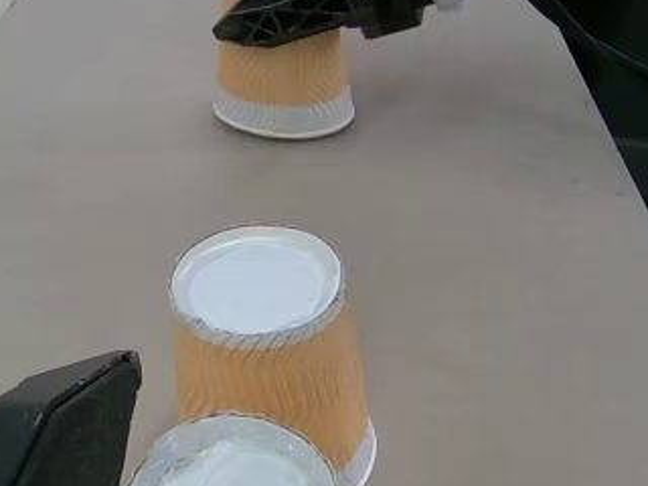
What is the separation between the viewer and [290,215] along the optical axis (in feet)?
1.324

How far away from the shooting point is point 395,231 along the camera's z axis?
0.390m

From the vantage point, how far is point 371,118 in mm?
473

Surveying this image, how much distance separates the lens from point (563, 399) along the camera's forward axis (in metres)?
0.303

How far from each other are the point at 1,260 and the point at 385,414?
0.206m

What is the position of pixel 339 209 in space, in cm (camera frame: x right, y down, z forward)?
(0.8, -1.6, 40.6)

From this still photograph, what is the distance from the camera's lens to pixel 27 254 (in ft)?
1.279

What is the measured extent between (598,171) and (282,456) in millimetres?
297

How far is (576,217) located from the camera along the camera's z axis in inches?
15.47

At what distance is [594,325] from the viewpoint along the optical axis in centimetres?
33.5

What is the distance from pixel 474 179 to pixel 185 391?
8.99 inches

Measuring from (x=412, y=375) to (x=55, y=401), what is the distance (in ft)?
0.816

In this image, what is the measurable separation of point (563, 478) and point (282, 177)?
8.80 inches

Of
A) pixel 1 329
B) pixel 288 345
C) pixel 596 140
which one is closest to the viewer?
pixel 288 345

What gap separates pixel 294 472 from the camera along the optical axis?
0.181 m

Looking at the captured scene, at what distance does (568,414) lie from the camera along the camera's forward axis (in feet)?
0.973

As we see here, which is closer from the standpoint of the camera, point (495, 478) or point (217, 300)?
point (217, 300)

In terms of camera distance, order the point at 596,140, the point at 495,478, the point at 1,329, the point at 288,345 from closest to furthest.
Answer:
the point at 288,345 < the point at 495,478 < the point at 1,329 < the point at 596,140

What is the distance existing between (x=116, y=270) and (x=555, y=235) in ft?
0.686

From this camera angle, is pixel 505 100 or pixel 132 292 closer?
pixel 132 292

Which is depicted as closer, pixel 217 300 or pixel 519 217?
pixel 217 300

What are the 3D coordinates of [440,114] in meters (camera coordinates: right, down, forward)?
(0.068, -0.074, 0.474)

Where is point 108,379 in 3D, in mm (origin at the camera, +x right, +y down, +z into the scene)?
(-25, 16, 92)
